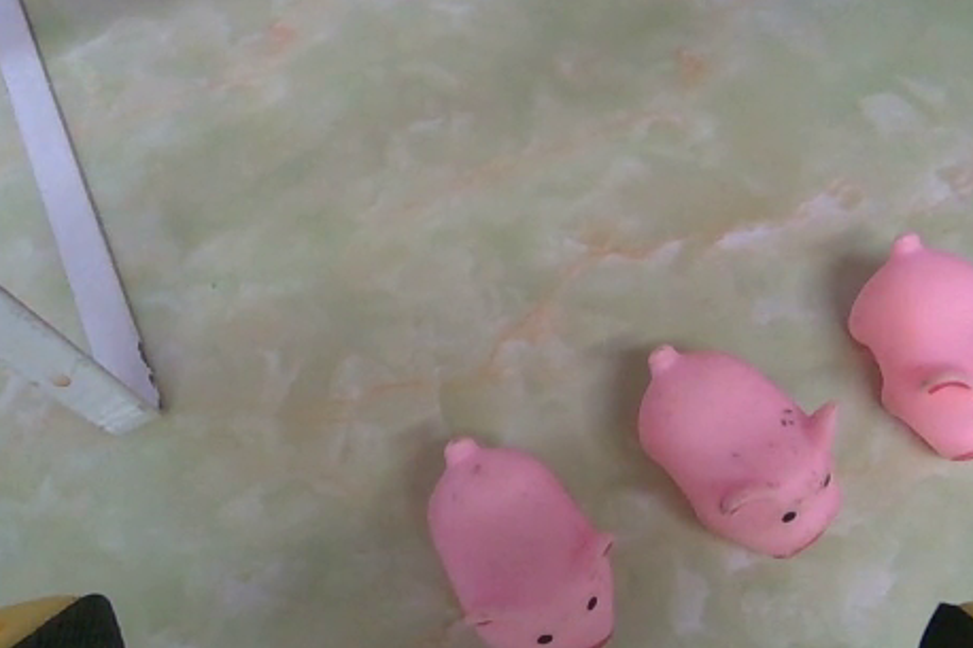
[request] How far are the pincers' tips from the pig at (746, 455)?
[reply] About 8.5 centimetres
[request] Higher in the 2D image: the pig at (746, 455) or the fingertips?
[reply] The pig at (746, 455)
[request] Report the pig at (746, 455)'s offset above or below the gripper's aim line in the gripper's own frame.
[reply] Down 3.1 centimetres
